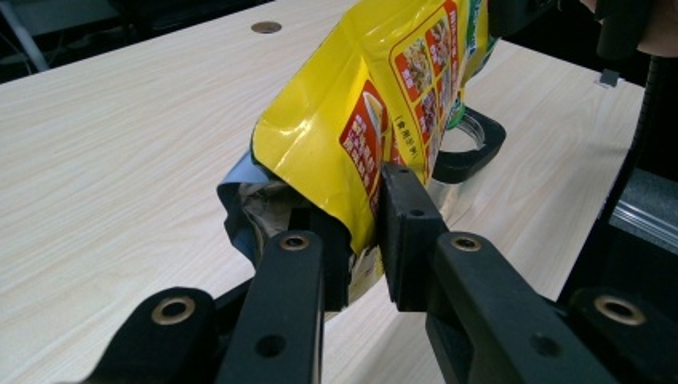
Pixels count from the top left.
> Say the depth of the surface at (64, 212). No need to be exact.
The depth is 11 inches.
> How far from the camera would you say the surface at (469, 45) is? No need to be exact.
Around 7 inches.
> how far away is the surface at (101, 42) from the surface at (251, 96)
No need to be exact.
68 inches or so.
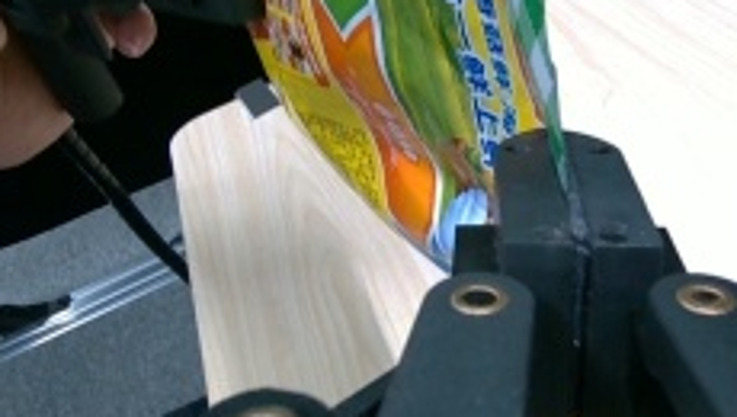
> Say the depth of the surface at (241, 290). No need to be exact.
The depth is 15 inches.
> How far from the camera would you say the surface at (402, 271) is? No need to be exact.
Around 13 inches.
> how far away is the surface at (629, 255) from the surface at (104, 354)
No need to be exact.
53 inches or so.
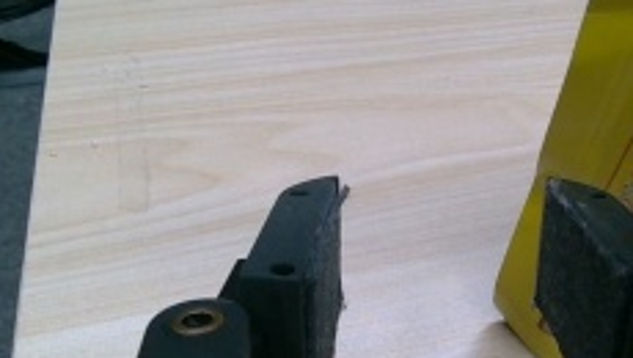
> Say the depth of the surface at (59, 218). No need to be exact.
The depth is 8 inches.
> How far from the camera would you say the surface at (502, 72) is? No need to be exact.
Around 10 inches.
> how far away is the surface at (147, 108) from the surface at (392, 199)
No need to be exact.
4 inches or so.
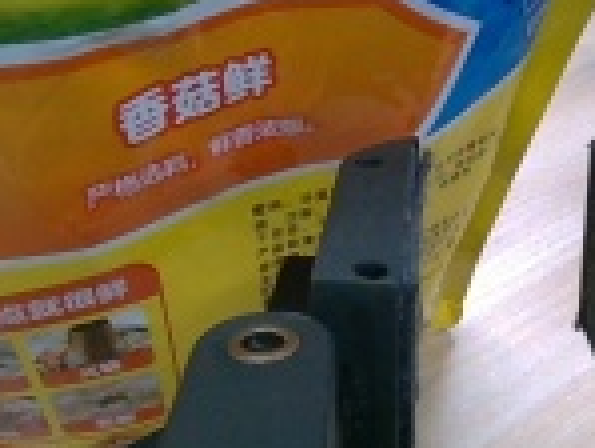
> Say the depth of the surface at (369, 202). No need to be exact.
The depth is 4 inches.
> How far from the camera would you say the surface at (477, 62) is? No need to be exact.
Around 5 inches.
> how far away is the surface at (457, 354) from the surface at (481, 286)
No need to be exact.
1 inch or so.
